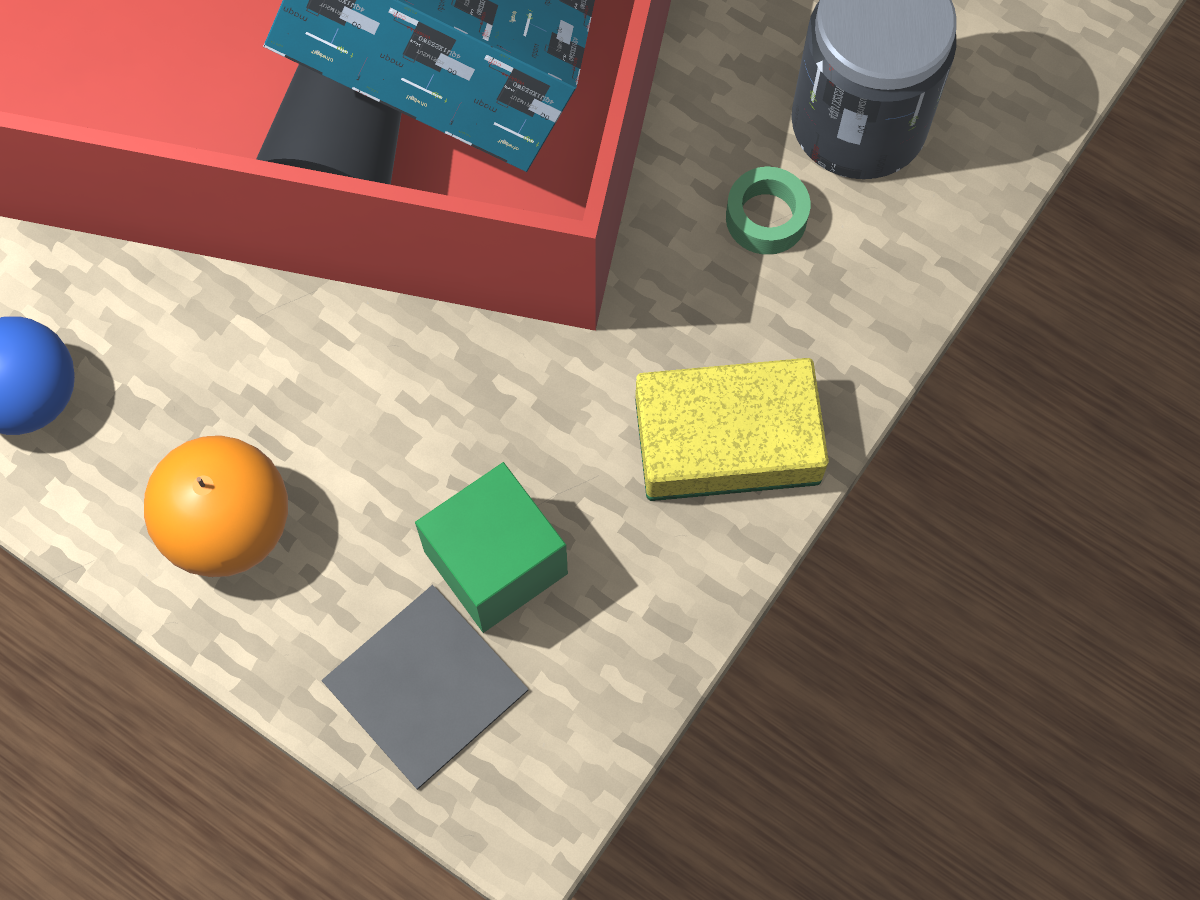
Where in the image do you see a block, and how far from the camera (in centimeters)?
(493, 546), 94.4 centimeters

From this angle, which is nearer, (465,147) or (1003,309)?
(465,147)

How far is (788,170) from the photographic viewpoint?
108.6 cm

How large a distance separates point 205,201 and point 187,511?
0.18 metres

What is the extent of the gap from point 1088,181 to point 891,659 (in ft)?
1.99

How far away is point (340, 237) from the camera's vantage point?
100.1cm

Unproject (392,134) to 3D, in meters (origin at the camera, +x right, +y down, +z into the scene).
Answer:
(-0.120, -0.183, 1.035)

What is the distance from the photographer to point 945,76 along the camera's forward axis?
3.295 ft

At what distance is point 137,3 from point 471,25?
29.6cm

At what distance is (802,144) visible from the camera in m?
1.08

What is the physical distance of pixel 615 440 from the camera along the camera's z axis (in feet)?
3.37

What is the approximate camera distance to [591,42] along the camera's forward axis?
43.81 inches

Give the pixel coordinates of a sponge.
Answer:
(730, 429)

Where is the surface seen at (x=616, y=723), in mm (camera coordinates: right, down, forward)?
(9, 149, 970)

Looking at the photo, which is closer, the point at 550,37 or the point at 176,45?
the point at 550,37

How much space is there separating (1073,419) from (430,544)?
3.742ft

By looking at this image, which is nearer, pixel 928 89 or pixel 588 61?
pixel 928 89

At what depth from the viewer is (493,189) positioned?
3.536ft

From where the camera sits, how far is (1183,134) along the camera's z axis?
203.4cm
